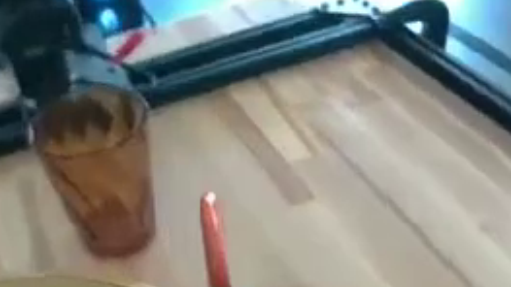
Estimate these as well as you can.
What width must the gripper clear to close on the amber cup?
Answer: Something like 7.4 cm.
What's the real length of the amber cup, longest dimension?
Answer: 13.1 cm.
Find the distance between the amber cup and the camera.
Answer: 50.1 cm.
